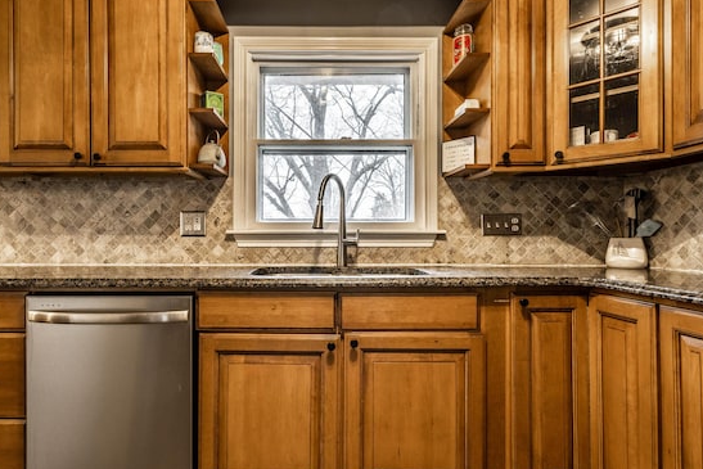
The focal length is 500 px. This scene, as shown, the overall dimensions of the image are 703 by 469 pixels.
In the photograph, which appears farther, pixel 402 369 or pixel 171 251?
pixel 171 251

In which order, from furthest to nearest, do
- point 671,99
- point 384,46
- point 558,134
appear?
point 384,46
point 558,134
point 671,99

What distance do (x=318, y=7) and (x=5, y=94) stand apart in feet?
4.88

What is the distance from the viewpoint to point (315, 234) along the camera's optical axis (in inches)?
98.5

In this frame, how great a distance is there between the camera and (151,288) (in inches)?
70.7

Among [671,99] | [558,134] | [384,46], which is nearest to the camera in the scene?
[671,99]

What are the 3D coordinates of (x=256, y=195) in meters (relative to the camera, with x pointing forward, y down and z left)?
(2.49, -0.19, 0.48)

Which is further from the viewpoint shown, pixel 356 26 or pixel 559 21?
pixel 356 26

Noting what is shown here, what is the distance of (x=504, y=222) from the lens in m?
2.52

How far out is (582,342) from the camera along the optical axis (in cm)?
186

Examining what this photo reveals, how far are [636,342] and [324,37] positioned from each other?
6.30 ft

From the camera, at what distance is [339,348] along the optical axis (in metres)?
1.82

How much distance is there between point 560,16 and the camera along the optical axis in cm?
209

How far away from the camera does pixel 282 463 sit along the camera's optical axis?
5.95 ft

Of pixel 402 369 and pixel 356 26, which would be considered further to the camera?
pixel 356 26

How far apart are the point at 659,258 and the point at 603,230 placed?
0.31 m

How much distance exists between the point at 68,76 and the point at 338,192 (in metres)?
1.30

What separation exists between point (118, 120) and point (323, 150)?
97cm

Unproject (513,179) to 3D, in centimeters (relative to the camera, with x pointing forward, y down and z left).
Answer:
(251, -27, -80)

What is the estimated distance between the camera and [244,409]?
180 centimetres

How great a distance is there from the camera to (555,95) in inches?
82.8

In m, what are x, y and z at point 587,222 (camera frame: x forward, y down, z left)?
(2.54, -0.06, -1.18)

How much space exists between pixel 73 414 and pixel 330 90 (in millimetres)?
1875
